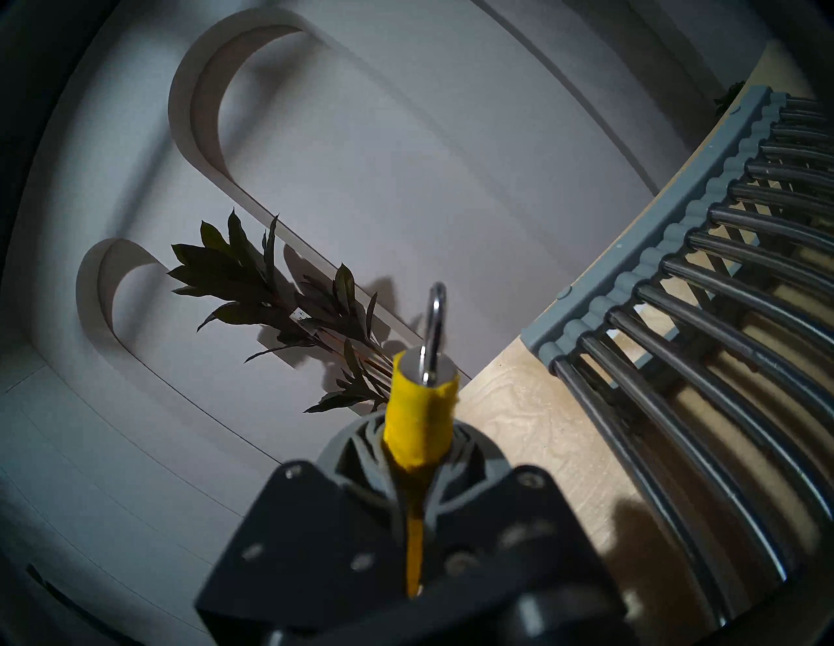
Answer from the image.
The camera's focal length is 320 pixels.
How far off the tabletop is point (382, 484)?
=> approximately 14.3 cm
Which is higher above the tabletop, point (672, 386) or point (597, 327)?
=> point (597, 327)
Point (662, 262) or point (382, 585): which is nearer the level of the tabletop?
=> point (662, 262)
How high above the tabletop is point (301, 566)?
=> approximately 15.4 cm
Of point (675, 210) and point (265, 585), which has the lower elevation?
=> point (675, 210)
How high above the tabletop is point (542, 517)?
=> approximately 11.9 cm
